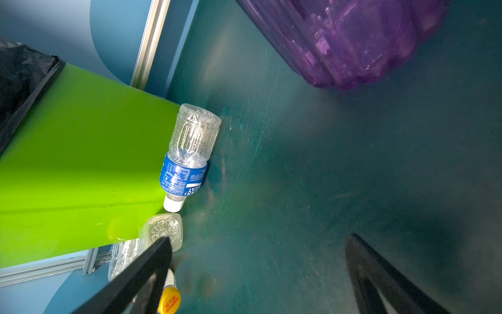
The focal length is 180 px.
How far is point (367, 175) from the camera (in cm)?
12.6
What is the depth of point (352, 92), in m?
0.142
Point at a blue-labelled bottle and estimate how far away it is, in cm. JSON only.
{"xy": [182, 174], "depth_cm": 25.3}
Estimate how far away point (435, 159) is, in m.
0.102
